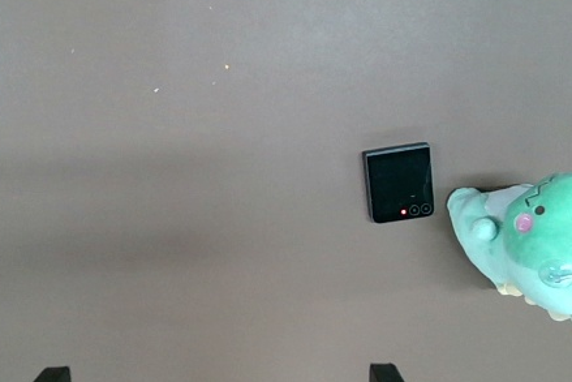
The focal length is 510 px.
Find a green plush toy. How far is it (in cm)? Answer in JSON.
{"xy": [554, 241], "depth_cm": 41.9}
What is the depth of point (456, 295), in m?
0.606
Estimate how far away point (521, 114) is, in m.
0.558
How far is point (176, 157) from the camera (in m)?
0.570
